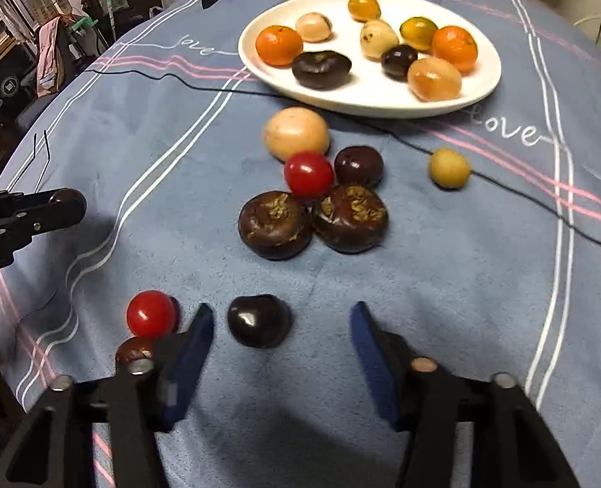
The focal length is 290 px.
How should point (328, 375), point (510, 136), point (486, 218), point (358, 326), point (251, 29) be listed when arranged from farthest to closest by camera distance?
point (251, 29)
point (510, 136)
point (486, 218)
point (328, 375)
point (358, 326)

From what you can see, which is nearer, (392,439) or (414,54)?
(392,439)

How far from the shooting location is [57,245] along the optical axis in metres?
0.205

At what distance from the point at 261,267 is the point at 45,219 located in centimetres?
14.8

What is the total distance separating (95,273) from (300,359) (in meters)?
0.167

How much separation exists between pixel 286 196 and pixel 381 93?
13.0 cm

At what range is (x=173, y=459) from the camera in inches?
4.87

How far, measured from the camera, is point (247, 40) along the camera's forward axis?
0.237 metres

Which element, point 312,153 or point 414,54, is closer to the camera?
point 312,153

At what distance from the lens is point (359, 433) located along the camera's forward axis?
0.412ft

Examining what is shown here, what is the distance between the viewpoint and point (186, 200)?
8.03 inches

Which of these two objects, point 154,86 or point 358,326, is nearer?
point 358,326

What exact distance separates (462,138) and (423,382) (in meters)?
0.190

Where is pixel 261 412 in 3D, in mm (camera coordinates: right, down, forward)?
(-20, 90, 137)

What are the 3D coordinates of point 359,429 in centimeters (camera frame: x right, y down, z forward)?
(3.1, 9.5, 12.6)

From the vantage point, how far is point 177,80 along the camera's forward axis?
268mm

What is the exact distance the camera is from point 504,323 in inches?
5.26

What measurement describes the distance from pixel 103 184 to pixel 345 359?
25.3cm

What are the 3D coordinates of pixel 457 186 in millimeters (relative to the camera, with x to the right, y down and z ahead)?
(103, -36, 170)

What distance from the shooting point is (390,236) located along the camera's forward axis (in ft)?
0.558

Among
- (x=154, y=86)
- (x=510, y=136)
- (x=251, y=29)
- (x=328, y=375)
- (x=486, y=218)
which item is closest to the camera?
(x=328, y=375)

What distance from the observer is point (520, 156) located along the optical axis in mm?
173

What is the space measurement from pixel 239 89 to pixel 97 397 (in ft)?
0.889
